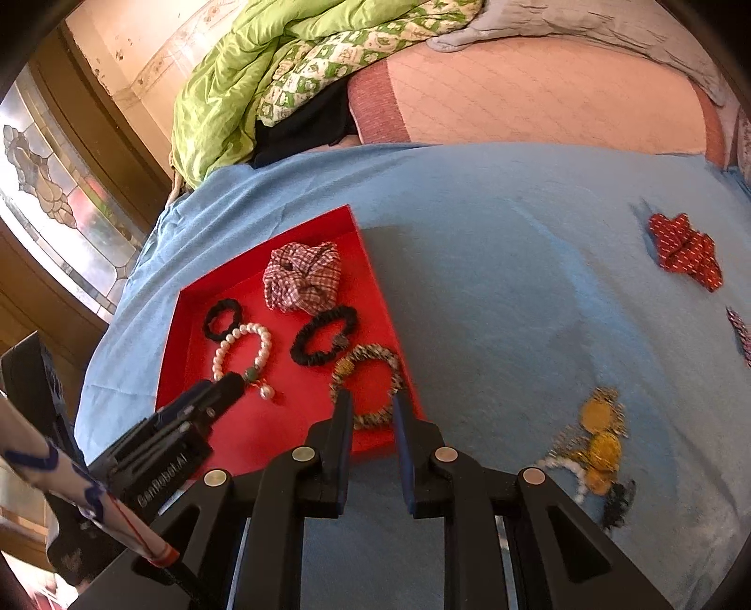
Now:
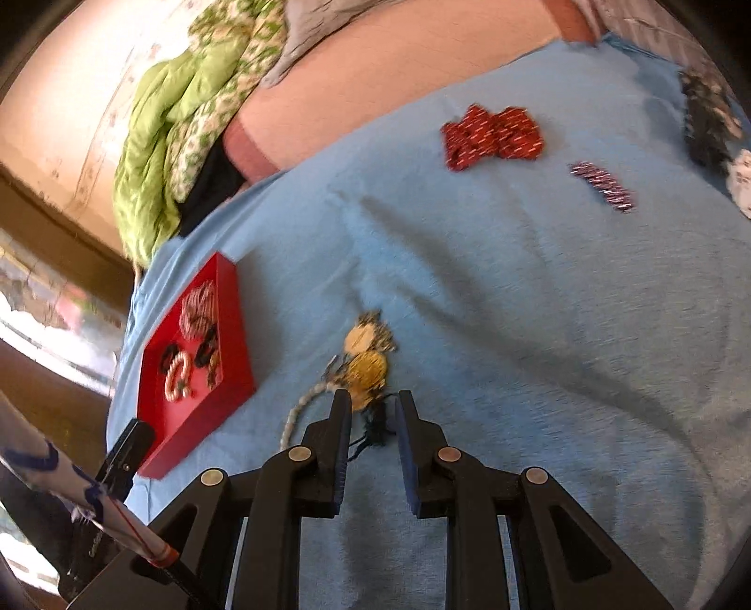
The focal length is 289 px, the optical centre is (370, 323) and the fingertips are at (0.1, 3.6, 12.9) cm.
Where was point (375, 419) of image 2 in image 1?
[614, 502]
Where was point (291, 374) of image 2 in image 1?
[508, 434]
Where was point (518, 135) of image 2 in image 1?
[713, 268]
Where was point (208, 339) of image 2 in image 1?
[320, 325]
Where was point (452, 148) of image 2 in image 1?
[669, 247]
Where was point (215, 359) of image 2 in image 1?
[347, 365]
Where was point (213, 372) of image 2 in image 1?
[343, 385]
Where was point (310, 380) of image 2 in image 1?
[538, 450]
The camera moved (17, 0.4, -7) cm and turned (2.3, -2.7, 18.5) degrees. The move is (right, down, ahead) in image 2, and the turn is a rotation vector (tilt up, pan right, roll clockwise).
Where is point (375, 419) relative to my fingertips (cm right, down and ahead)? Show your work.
Same point in image 1: (614, 502)
Lens distortion: too large to triangulate
Depth ≈ 15.5 cm
Right of the camera ≈ 0.3 cm
Down from the camera ≈ 5.4 cm
From the fingertips = (right, down, depth) − fingertips = (0.3, 5.4, 15.5) − (0.1, 3.6, 12.9) = (0.2, 1.8, 2.6) cm
Between the fingers? no
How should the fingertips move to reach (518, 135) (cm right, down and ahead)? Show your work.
Same point in image 1: (713, 268)
Lens distortion: too large to triangulate
Depth ≈ 16.8 cm
Right of the camera ≈ 11.6 cm
Down from the camera ≈ -14.8 cm
From the fingertips = (right, down, depth) − fingertips = (11.6, -14.8, 16.8) − (0.1, 3.6, 12.9) = (11.5, -18.4, 3.9) cm
Between the fingers? no
